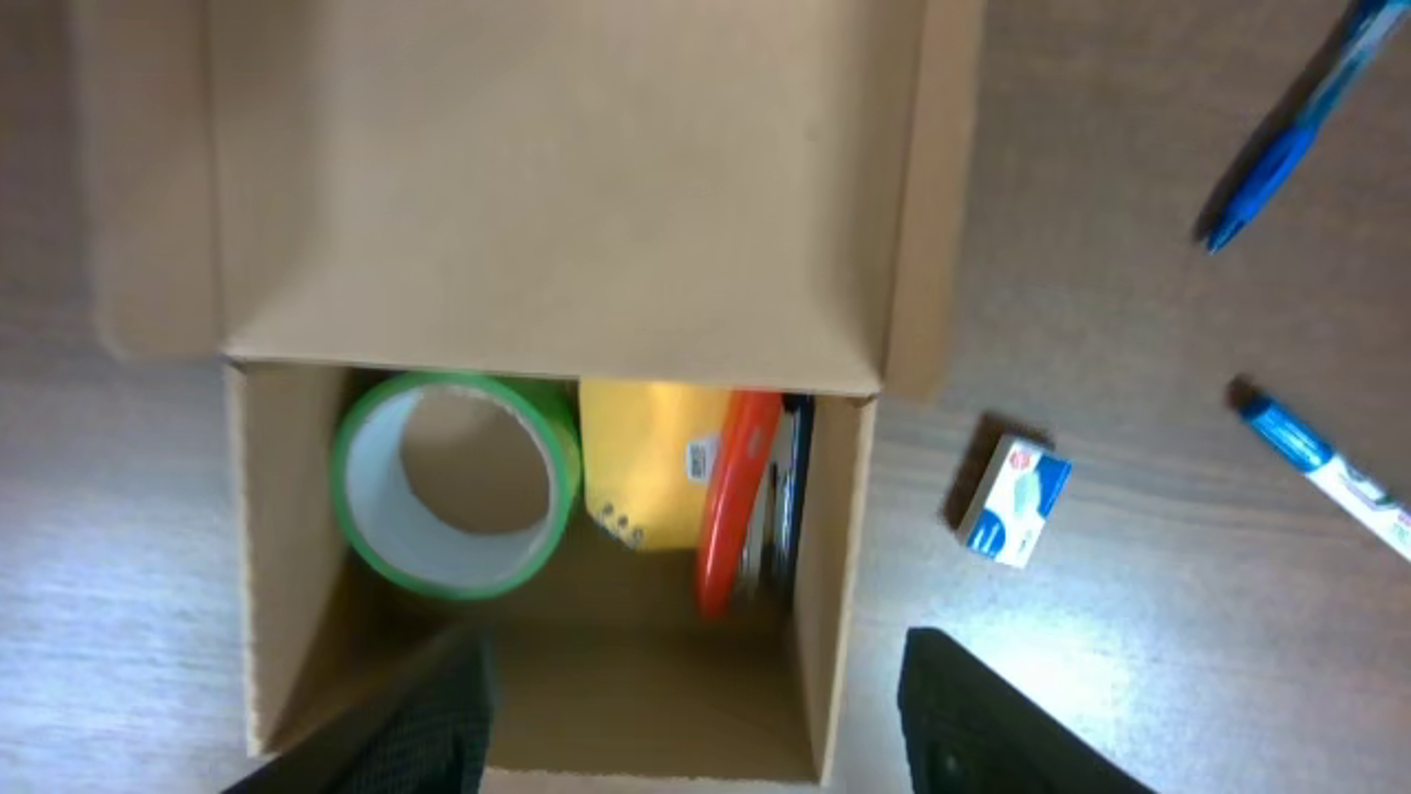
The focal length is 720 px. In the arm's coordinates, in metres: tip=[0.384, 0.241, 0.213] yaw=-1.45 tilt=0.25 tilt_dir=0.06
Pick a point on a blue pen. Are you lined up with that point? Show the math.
Blue pen: at (1350, 67)
Where the gripper would land: (693, 394)
Offset right in the picture ≈ 0.262 m
Offset up in the picture ≈ 0.132 m
Picture right, in the arm's axes = (cos(yaw), sin(yaw)) = (cos(-1.45), sin(-1.45)) = (0.121, -0.993)
Picture up, in the arm's axes = (-sin(yaw), cos(yaw)) = (0.993, 0.121)
Move = offset right × picture right + offset up × picture up = 0.262 × (0.121, -0.993) + 0.132 × (0.993, 0.121) = (0.163, -0.244) m
New position = tip + move = (0.384, 0.241) + (0.163, -0.244) = (0.547, -0.003) m
Distance to move = √(0.163² + (-0.244)²) = 0.293 m
Lined up (within 0.02 m)? 0.293 ≥ 0.02, so no
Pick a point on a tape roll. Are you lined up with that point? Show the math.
Tape roll: at (453, 563)
Where the gripper would land: (693, 394)
Offset right in the picture ≈ -0.096 m
Offset up in the picture ≈ -0.066 m
Picture right, in the arm's axes = (cos(yaw), sin(yaw)) = (cos(-1.45), sin(-1.45)) = (0.121, -0.993)
Picture up, in the arm's axes = (-sin(yaw), cos(yaw)) = (0.993, 0.121)
Move = offset right × picture right + offset up × picture up = -0.096 × (0.121, -0.993) + (-0.066) × (0.993, 0.121) = (-0.077, 0.087) m
New position = tip + move = (0.384, 0.241) + (-0.077, 0.087) = (0.307, 0.328) m
Distance to move = √((-0.077)² + 0.087²) = 0.116 m
Lined up (within 0.02 m)? 0.116 ≥ 0.02, so no
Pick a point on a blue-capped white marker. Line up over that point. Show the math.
Blue-capped white marker: at (1306, 451)
Where the gripper would land: (693, 394)
Offset right in the picture ≈ 0.266 m
Offset up in the picture ≈ -0.024 m
Picture right, in the arm's axes = (cos(yaw), sin(yaw)) = (cos(-1.45), sin(-1.45)) = (0.121, -0.993)
Picture up, in the arm's axes = (-sin(yaw), cos(yaw)) = (0.993, 0.121)
Move = offset right × picture right + offset up × picture up = 0.266 × (0.121, -0.993) + (-0.024) × (0.993, 0.121) = (0.008, -0.267) m
New position = tip + move = (0.384, 0.241) + (0.008, -0.267) = (0.392, -0.026) m
Distance to move = √(0.008² + (-0.267)²) = 0.267 m
Lined up already (within 0.02 m)? 0.267 ≥ 0.02, so no
